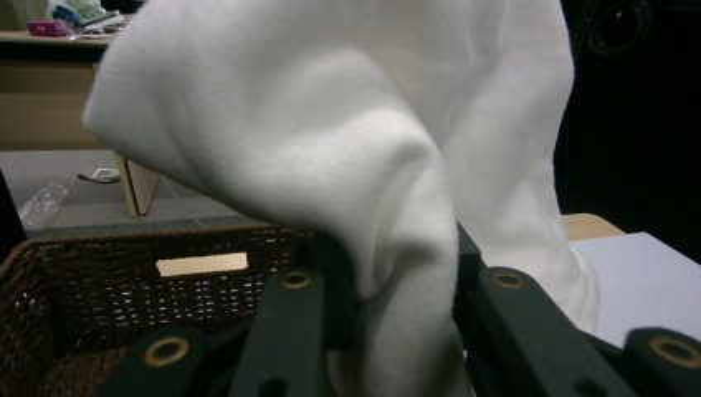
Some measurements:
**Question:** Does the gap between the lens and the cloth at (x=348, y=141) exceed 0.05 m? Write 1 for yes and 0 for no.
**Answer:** 1

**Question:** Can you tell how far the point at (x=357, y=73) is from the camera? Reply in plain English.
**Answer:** That's 0.080 m.

